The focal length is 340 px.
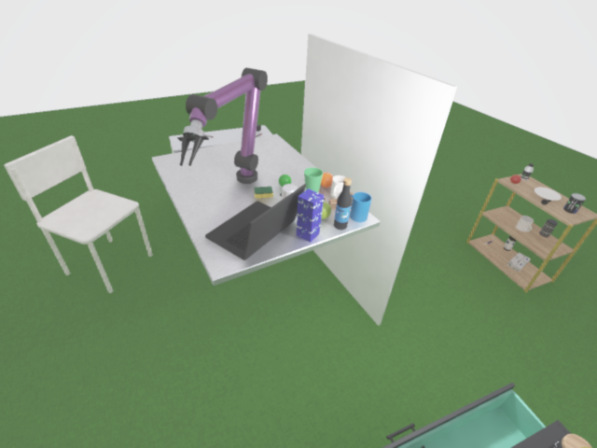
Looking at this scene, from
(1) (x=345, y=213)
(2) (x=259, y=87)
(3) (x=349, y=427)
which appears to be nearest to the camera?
(1) (x=345, y=213)

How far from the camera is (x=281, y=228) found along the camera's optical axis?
4.676 feet

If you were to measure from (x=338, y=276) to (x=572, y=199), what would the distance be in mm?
1543

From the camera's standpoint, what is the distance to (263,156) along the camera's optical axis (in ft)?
6.468

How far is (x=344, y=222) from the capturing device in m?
1.456

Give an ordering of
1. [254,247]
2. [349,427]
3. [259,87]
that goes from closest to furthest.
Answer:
[254,247], [259,87], [349,427]

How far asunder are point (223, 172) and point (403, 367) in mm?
1473

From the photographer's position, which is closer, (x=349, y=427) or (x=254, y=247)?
(x=254, y=247)

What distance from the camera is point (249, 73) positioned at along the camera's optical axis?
1.519m

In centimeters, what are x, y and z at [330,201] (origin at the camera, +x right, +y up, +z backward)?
(14.7, 10.5, -157.9)

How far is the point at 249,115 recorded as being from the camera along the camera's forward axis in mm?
1589

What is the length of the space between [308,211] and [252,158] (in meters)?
0.504

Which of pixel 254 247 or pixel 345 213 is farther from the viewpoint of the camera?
pixel 345 213

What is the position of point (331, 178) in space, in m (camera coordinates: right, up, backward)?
(0.163, 0.223, -1.699)

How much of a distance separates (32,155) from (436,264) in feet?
8.951

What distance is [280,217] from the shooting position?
4.422ft

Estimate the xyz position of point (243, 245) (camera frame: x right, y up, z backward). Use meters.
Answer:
(-0.215, -0.083, -1.357)

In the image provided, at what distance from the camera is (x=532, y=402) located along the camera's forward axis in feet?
6.003

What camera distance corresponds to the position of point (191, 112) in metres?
1.337

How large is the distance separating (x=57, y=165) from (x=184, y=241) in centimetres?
96.2

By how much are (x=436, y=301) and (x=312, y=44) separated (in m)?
1.802

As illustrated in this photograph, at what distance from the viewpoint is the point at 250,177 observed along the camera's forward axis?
1714 mm

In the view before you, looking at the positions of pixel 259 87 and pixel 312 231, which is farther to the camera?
pixel 259 87
